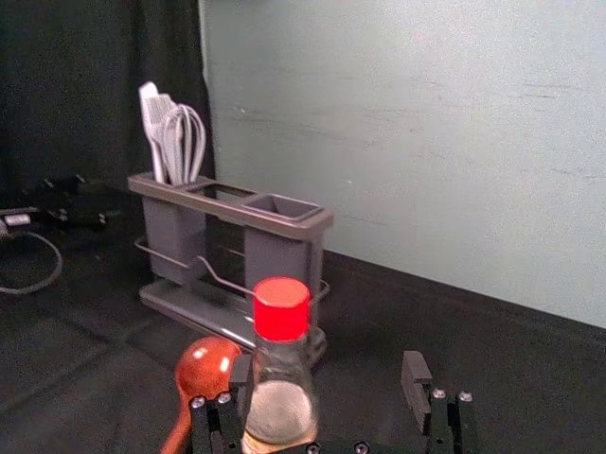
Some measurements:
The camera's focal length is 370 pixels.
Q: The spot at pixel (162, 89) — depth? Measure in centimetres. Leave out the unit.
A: 95
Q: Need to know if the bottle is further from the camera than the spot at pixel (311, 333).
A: No
